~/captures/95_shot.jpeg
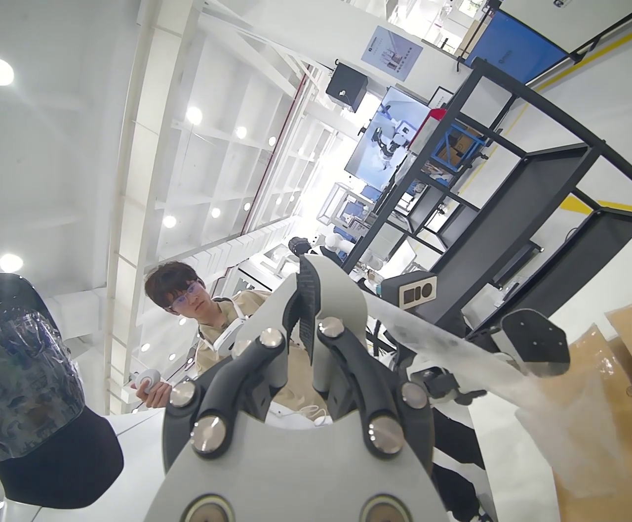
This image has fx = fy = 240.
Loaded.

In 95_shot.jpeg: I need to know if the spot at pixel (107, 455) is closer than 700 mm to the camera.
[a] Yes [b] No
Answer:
[a] Yes
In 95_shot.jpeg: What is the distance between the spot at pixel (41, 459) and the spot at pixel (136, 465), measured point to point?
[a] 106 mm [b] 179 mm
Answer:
[a] 106 mm
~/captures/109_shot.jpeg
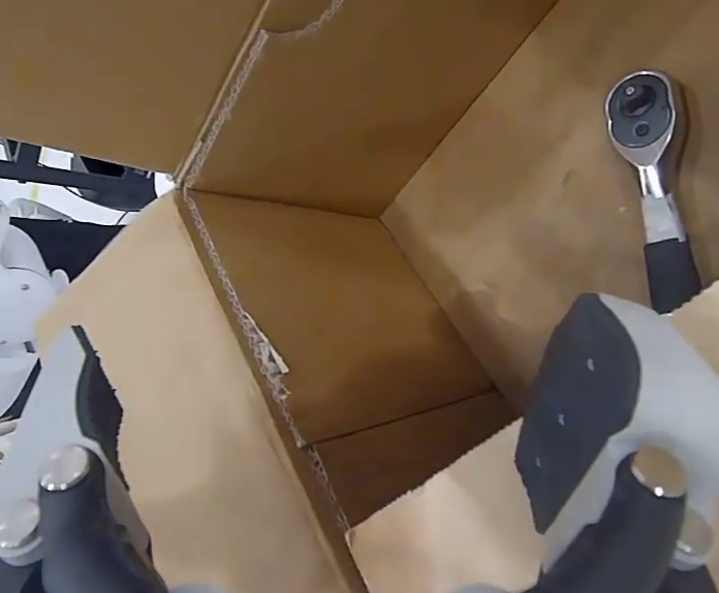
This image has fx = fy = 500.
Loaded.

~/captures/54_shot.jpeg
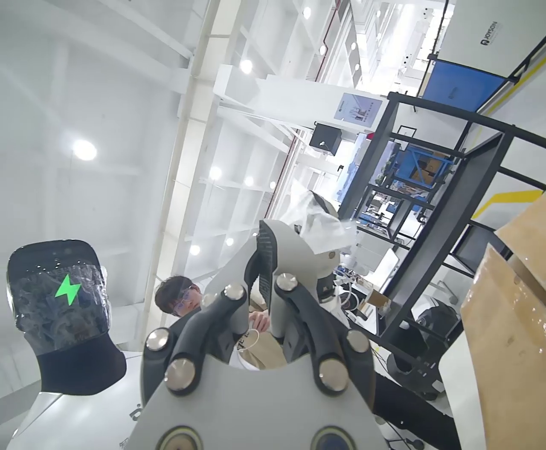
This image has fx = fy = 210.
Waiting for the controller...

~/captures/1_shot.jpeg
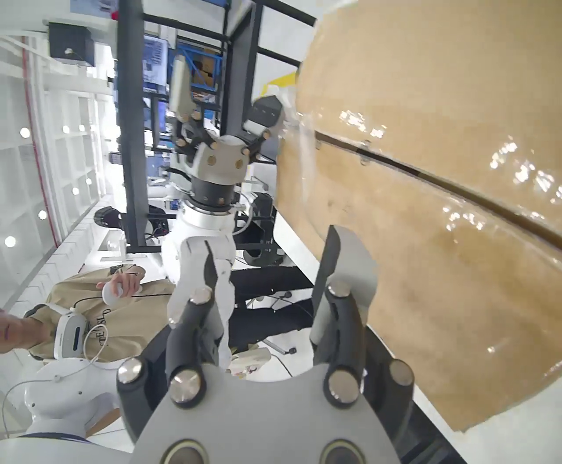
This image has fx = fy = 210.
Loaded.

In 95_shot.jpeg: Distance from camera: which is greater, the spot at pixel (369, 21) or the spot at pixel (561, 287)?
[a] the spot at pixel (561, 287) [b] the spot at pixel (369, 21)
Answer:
[b] the spot at pixel (369, 21)
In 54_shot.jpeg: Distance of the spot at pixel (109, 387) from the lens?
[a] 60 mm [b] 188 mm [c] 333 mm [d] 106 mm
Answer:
[c] 333 mm
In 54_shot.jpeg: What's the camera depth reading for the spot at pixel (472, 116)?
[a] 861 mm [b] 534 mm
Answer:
[b] 534 mm
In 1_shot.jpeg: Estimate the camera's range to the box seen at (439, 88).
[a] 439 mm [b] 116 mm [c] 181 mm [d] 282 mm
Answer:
[b] 116 mm
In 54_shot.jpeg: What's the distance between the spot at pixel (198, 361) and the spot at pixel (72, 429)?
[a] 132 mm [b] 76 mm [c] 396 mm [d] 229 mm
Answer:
[c] 396 mm
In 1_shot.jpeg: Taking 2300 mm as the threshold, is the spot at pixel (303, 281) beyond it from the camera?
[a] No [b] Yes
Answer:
[a] No
